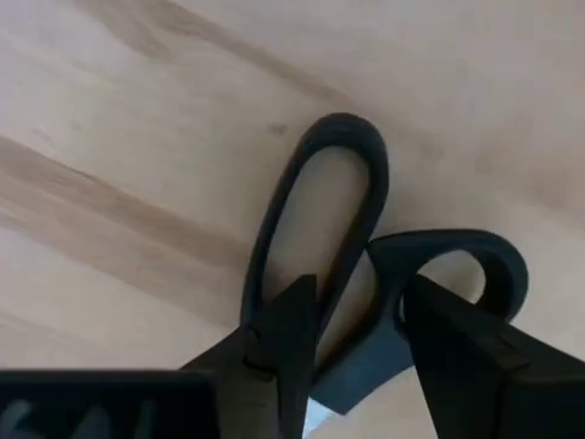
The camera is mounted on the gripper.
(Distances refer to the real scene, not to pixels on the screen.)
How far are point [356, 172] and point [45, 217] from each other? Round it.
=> I get 0.08 meters.
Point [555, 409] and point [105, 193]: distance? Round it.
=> Best guess: 0.10 meters.
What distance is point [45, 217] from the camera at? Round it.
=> That's 0.10 meters.
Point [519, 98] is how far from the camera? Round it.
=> It's roughly 0.10 meters from the lens.
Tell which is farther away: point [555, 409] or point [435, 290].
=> Point [435, 290] is deeper.
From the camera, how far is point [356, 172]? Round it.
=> 0.10 meters or so.
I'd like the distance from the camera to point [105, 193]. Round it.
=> Looks like 0.10 meters.
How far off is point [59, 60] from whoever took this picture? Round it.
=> Somewhere near 0.09 meters.
